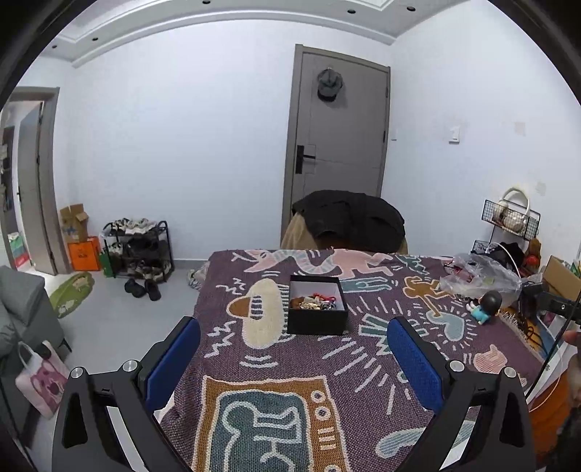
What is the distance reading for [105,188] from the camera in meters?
1.494

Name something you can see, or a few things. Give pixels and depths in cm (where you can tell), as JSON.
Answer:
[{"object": "open black box", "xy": [317, 307]}, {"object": "patterned purple cloth", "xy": [327, 363], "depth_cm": 32.6}, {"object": "black jacket", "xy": [349, 218], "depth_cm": 87.6}]

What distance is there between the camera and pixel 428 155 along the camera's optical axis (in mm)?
1212

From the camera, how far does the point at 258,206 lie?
183.6cm

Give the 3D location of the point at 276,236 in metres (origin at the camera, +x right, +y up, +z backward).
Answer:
(-0.136, 0.143, -1.973)

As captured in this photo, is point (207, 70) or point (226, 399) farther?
point (207, 70)

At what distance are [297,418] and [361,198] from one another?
88.0cm

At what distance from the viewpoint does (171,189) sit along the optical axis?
1644 millimetres

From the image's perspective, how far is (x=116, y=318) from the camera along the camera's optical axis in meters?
1.214

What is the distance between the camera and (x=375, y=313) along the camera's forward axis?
17.68 inches

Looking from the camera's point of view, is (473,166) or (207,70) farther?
(207,70)

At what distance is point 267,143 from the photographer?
1621 mm

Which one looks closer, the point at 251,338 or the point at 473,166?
the point at 251,338

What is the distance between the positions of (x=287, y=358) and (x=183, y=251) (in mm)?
1864

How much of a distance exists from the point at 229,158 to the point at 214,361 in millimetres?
1655

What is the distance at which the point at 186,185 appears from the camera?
1656 mm

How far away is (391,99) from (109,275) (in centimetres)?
311.2

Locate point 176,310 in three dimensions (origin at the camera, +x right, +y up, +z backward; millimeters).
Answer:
(-847, -424, -1446)
